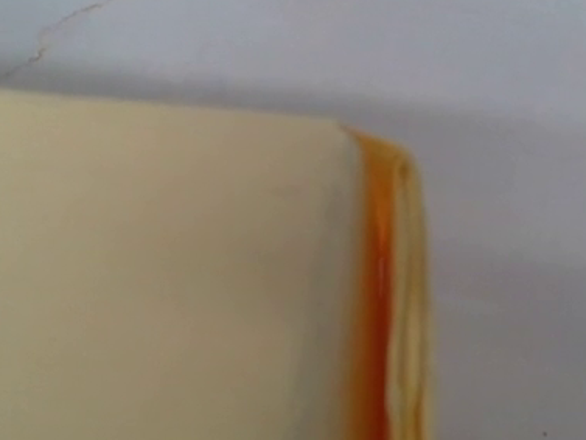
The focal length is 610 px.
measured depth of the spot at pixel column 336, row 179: 0.148 meters.
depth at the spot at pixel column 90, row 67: 0.173 meters.
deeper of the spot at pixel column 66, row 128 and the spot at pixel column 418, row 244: The spot at pixel column 66, row 128.
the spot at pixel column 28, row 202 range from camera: 0.157 meters.
